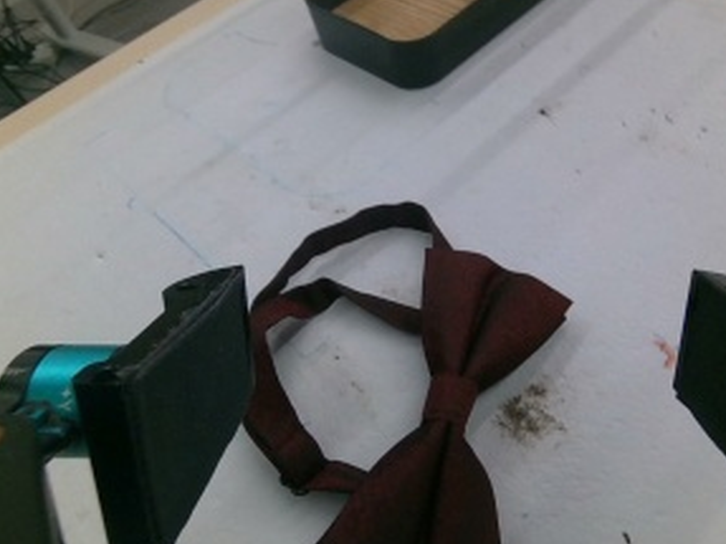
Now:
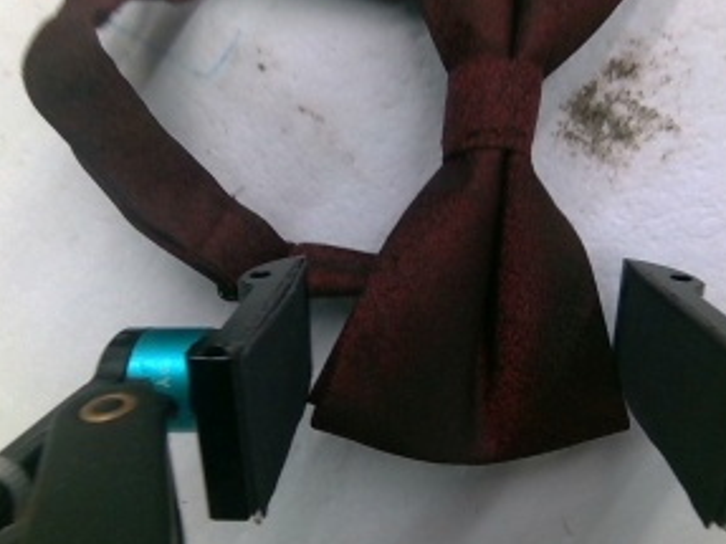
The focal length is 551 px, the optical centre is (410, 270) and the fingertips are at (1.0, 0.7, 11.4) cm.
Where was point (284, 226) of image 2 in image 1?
[327, 449]
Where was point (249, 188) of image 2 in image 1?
[312, 423]
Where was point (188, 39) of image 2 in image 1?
[301, 336]
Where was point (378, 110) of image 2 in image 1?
[395, 391]
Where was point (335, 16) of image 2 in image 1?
[382, 337]
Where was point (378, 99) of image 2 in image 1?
[396, 386]
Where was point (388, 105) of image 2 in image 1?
[401, 389]
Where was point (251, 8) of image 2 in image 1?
[338, 326]
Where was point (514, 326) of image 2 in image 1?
[442, 525]
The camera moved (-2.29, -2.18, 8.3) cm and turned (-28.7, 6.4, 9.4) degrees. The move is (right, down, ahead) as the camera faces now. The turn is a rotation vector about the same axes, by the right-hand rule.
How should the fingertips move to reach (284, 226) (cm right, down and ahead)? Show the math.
Match in image 1: (327, 449)
Lens distortion: small
With the camera's turn undone = (327, 449) rotated by (28.7, -6.4, -9.4) degrees = (274, 184)
Shift in y = 184 - 226 = -42 px
Pixels from centre = 184 - 270 = -86 px
Depth = (focal length · move down - pixels from centre · move ahead) / shift = (551 · (-2.18) - (-86) · 8.3) / (-42) = (-1201.18 - (-713.8)) / (-42) = -487.38 / (-42) = 11.6 cm
Right of the camera = (x - centre x) · depth / focal length = (284 - 410) · 11.6 / 551 = -2.7 cm
Down from the camera = (y - centre y) · depth / focal length = (226 - 270) · 11.6 / 551 = -0.9 cm
From the fingertips = (right, down, depth) - fingertips = (-2.7, -0.9, 11.6) - (1.0, 0.7, 11.4) = (-3.7, -1.6, 0.2) cm
Between the fingers? maybe
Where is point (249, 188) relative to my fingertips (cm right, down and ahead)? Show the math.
Match in image 1: (312, 423)
Lens distortion: small
With the camera's turn undone = (312, 423) rotated by (28.7, -6.4, -9.4) degrees = (252, 162)
Shift in y = 162 - 188 = -26 px
Pixels from centre = 162 - 270 = -108 px
Depth = (focal length · move down - pixels from centre · move ahead) / shift = (551 · (-2.18) - (-108) · 8.3) / (-26) = (-1201.18 - (-896.4)) / (-26) = -304.78 / (-26) = 11.7 cm
Right of the camera = (x - centre x) · depth / focal length = (249 - 410) · 11.7 / 551 = -3.4 cm
Down from the camera = (y - centre y) · depth / focal length = (188 - 270) · 11.7 / 551 = -1.7 cm
From the fingertips = (right, down, depth) - fingertips = (-3.4, -1.7, 11.7) - (1.0, 0.7, 11.4) = (-4.4, -2.4, 0.3) cm
Between the fingers? no
